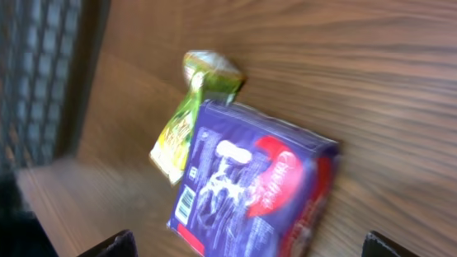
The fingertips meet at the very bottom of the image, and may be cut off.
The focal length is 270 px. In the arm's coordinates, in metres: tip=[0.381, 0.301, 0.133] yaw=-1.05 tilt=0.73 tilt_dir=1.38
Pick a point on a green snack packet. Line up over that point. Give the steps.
Green snack packet: pixel (214, 77)
Where the gripper would land: (347, 194)
Error right in the image ≈ -0.106 m
Error up in the image ≈ 0.100 m
Image right, in the arm's axes = (cos(yaw), sin(yaw)) = (cos(-1.05), sin(-1.05)) = (0.498, -0.867)
Image up, in the arm's axes = (-sin(yaw), cos(yaw)) = (0.867, 0.498)
Move = error right × image right + error up × image up = -0.106 × (0.498, -0.867) + 0.100 × (0.867, 0.498) = (0.034, 0.142) m
Goal = tip + move = (0.381, 0.301) + (0.034, 0.142) = (0.415, 0.443) m
Distance to move = √(0.034² + 0.142²) = 0.146 m
Lined up already (within 0.02 m)? 0.146 ≥ 0.02, so no
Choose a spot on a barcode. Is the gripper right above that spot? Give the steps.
Barcode: pixel (185, 204)
Where the gripper would land: (347, 194)
Error right in the image ≈ -0.124 m
Error up in the image ≈ -0.013 m
Image right, in the arm's axes = (cos(yaw), sin(yaw)) = (cos(-1.05), sin(-1.05)) = (0.498, -0.867)
Image up, in the arm's axes = (-sin(yaw), cos(yaw)) = (0.867, 0.498)
Move = error right × image right + error up × image up = -0.124 × (0.498, -0.867) + (-0.013) × (0.867, 0.498) = (-0.073, 0.101) m
Goal = tip + move = (0.381, 0.301) + (-0.073, 0.101) = (0.308, 0.402) m
Distance to move = √((-0.073)² + 0.101²) = 0.125 m
Lined up (within 0.02 m)? 0.125 ≥ 0.02, so no
